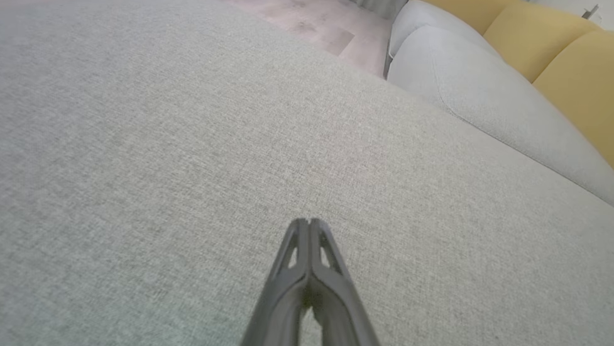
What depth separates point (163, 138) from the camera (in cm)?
17.1

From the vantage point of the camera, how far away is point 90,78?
0.19 meters

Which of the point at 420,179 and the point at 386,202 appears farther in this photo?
the point at 420,179

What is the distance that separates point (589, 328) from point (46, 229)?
30.1cm

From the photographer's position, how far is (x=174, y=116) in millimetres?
187

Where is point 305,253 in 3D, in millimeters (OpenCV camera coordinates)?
(-1, 23, 85)

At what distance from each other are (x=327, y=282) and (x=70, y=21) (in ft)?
0.94

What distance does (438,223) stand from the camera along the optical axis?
0.660ft

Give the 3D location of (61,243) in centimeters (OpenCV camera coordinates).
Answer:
(-9.6, 2.8, 11.6)

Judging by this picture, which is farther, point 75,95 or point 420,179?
point 420,179

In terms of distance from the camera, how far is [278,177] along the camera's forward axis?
0.18 metres

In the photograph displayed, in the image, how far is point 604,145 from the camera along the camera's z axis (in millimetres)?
888

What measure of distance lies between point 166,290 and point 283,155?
4.11 inches

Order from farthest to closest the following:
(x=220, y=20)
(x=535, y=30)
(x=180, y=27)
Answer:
(x=535, y=30), (x=220, y=20), (x=180, y=27)

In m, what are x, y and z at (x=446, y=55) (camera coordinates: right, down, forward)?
(0.410, -0.345, 0.937)

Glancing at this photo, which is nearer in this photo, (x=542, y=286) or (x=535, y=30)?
(x=542, y=286)

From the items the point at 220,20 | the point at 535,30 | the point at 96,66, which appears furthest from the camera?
the point at 535,30

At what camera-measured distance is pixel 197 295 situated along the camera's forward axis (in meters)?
0.12

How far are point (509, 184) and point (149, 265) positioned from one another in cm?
30.3

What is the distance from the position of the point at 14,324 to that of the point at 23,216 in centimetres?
4.4

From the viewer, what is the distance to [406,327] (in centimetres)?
14.1

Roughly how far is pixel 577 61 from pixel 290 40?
1.42 meters

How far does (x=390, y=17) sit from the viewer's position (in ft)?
10.79
